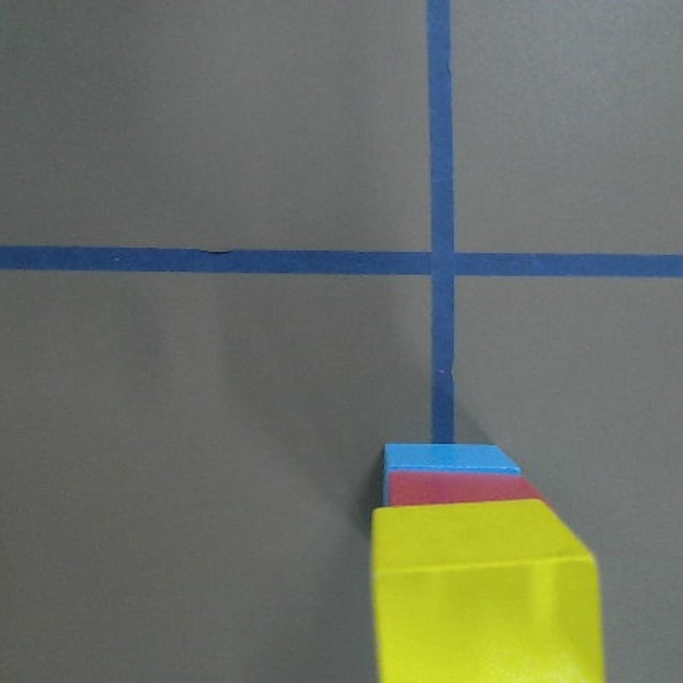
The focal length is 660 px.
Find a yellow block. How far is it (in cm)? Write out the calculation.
Location: (488, 594)
Opposite edges: (374, 599), (599, 589)
Size in the image = √((599 − 374)² + (599 − 589)²) = 225 px
Physical size ≈ 5.0 cm
Distance = focal length × physical size ÷ size in the image = 660 × 5.0 ÷ 225 = 14.7 cm
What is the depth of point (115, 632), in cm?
28.5
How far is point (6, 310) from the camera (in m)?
0.276
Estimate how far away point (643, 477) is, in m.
0.296
